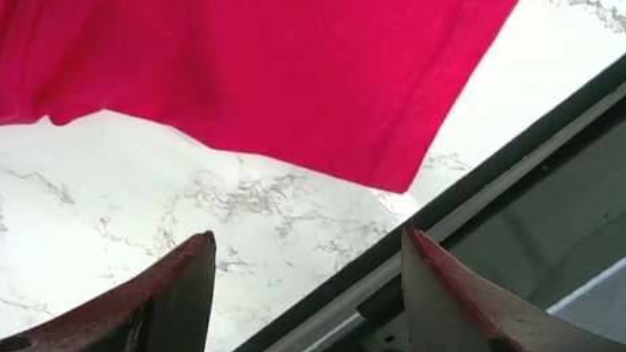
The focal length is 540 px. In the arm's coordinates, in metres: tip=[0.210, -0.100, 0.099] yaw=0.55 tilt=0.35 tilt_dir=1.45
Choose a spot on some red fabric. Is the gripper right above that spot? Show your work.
Red fabric: at (295, 3)
Spot straight below the gripper: (259, 98)
Error right in the image ≈ 0.016 m
Error up in the image ≈ 0.038 m
Image right, in the arm's axes = (cos(yaw), sin(yaw)) = (cos(0.55), sin(0.55)) = (0.853, 0.523)
Image up, in the arm's axes = (-sin(yaw), cos(yaw)) = (-0.523, 0.853)
Move = error right × image right + error up × image up = 0.016 × (0.853, 0.523) + 0.038 × (-0.523, 0.853) = (-0.006, 0.041) m
Goal = tip + move = (0.210, -0.100) + (-0.006, 0.041) = (0.204, -0.059) m
Length of the move = √((-0.006)² + 0.041²) = 0.041 m
Lined up (within 0.02 m)? 0.041 ≥ 0.02, so no
